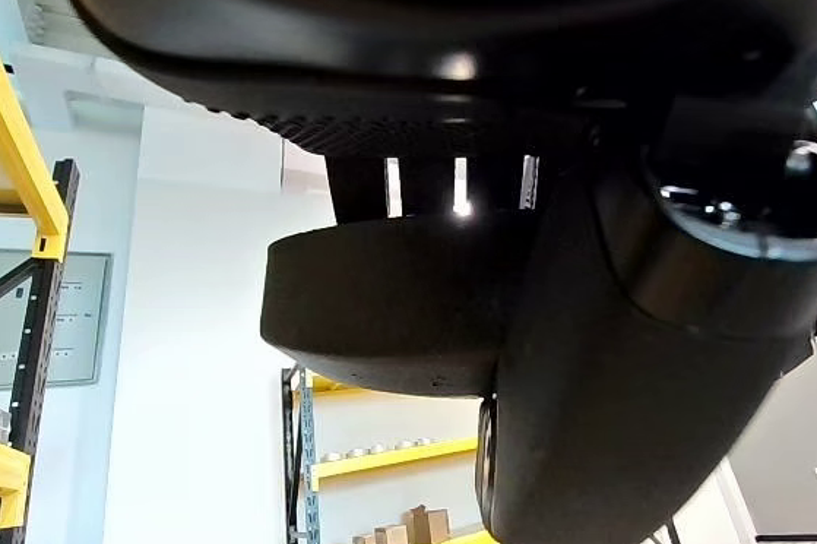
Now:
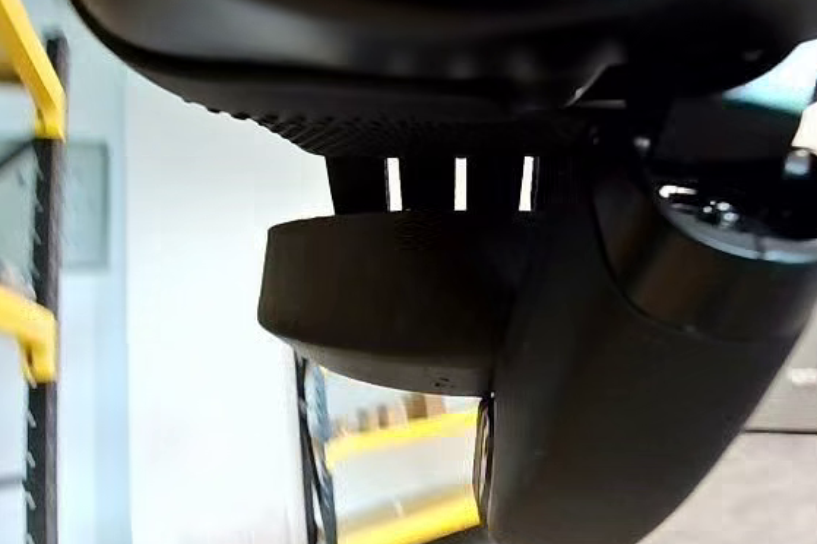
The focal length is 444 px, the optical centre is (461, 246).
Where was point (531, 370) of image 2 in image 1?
on the gripper
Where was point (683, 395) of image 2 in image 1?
on the gripper
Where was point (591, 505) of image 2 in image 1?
on the gripper
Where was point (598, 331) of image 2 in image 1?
on the gripper
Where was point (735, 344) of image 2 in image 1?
on the gripper
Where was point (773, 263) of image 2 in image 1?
on the gripper
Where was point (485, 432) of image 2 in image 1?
on the gripper
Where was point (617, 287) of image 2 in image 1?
on the gripper
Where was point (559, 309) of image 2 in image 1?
on the gripper
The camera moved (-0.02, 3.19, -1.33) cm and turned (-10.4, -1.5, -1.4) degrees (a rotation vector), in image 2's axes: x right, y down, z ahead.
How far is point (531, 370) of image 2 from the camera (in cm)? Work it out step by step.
Match in image 1: it moves with the camera, so can't triangulate
Estimated depth ≈ 8.1 cm
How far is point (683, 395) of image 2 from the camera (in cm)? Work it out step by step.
Match in image 1: it moves with the camera, so can't triangulate
Estimated depth ≈ 7.2 cm
